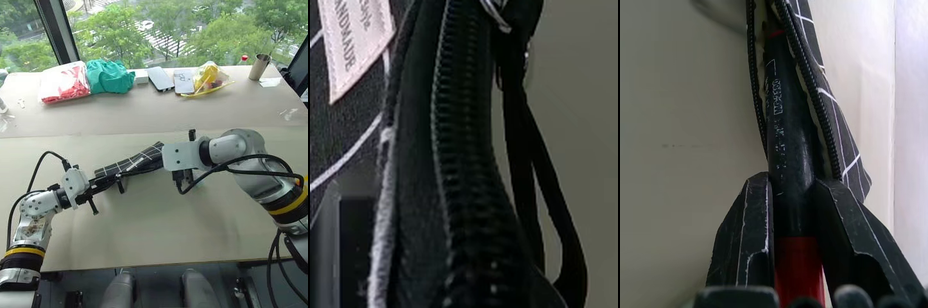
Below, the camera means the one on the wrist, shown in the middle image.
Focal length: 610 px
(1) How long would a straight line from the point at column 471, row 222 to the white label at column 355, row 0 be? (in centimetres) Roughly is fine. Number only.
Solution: 10
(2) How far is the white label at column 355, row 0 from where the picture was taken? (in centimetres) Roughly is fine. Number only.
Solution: 15
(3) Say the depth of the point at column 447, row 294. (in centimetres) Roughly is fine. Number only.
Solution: 6
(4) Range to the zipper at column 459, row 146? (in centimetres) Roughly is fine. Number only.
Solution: 7
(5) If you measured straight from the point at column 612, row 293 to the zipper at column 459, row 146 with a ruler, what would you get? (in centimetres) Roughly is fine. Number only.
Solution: 6
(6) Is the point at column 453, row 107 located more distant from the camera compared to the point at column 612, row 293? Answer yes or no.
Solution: No
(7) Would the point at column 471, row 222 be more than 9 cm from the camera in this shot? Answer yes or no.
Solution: No
